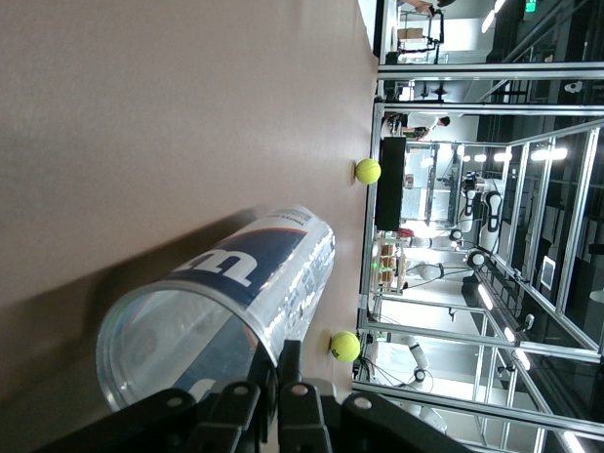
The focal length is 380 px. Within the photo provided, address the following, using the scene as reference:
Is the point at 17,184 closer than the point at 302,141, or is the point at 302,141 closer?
the point at 17,184

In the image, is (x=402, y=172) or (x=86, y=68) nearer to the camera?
(x=86, y=68)

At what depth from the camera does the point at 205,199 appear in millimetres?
239

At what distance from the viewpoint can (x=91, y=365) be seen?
15.5cm

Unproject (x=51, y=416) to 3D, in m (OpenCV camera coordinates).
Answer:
(-0.093, 0.070, 0.137)

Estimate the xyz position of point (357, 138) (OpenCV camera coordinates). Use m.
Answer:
(0.148, -0.235, 1.012)

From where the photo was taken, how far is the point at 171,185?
7.90 inches

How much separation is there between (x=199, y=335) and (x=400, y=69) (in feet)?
4.699

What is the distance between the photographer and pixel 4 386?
120mm

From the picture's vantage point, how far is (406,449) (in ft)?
0.302

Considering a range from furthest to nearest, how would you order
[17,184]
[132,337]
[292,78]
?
[292,78] > [132,337] > [17,184]

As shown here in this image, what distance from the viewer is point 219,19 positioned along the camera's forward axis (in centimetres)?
23.7

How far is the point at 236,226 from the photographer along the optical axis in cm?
28.8

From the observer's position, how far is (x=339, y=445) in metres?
0.109

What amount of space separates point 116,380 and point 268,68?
0.271 metres

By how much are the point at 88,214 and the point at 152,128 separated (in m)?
0.056

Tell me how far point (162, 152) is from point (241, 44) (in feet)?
0.410
